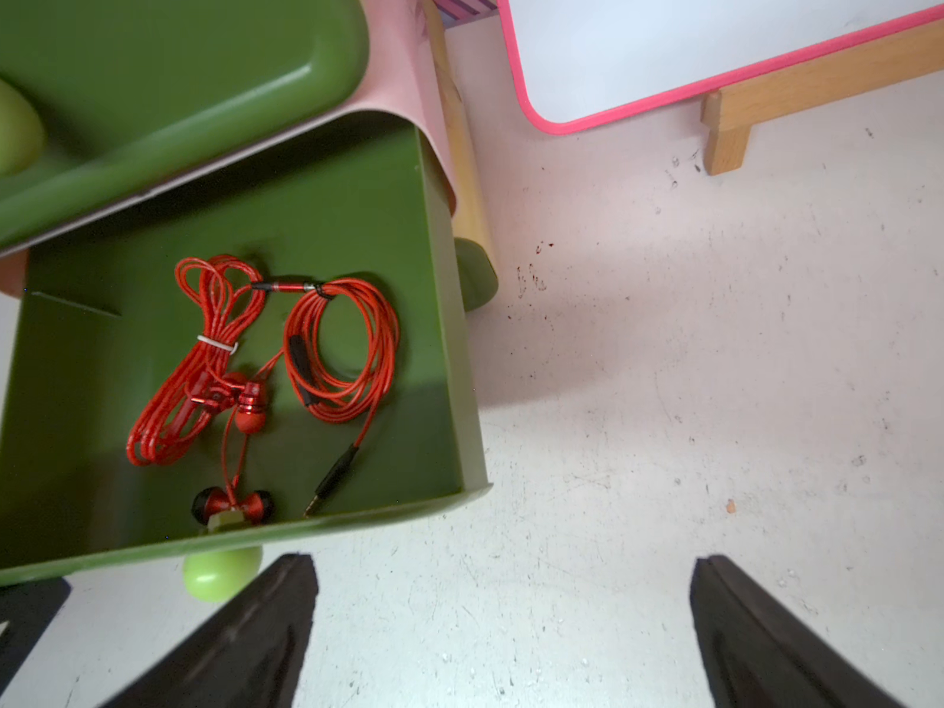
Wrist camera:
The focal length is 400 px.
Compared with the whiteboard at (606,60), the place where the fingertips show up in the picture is lower.
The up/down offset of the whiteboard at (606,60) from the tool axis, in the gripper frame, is 5 inches up.
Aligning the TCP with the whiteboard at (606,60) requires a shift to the right.
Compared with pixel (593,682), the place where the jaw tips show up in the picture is higher.
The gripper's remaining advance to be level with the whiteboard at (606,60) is 7 inches.
